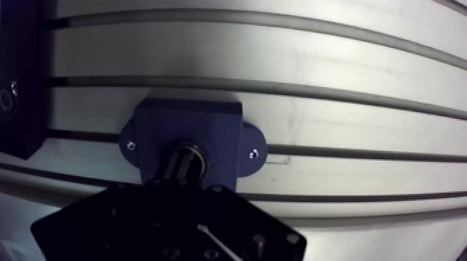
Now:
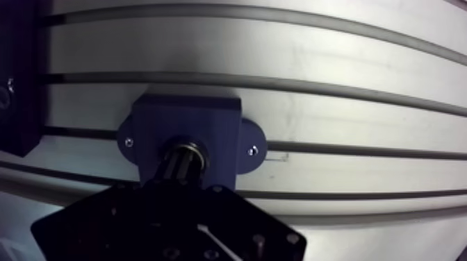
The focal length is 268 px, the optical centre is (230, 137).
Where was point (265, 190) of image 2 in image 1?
[266, 193]
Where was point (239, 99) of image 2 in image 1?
[240, 103]
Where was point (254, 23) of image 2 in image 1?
[256, 29]
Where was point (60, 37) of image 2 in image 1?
[63, 40]
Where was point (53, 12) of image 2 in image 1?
[57, 15]
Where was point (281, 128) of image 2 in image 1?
[282, 132]
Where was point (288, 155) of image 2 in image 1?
[289, 158]
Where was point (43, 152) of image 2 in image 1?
[46, 154]
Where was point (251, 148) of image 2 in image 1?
[252, 151]
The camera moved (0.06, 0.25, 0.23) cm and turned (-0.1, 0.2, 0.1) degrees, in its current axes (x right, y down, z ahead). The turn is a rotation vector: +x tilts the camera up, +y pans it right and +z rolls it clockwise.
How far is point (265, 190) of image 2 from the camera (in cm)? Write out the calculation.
Same point in image 1: (266, 193)
Lens distortion: small
Without the rotation = (266, 193) rotated by (0.1, -0.2, -0.1) degrees = (265, 192)
Parallax in y = 192 - 190 = 2 px, too small to triangulate
Depth ≈ 22.8 cm
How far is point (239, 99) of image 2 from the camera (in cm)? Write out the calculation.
Same point in image 1: (240, 103)
Lens distortion: small
Without the rotation = (240, 103) rotated by (0.1, -0.2, -0.1) degrees = (239, 103)
Parallax in y = 103 - 99 = 4 px, too small to triangulate
Depth ≈ 18.9 cm
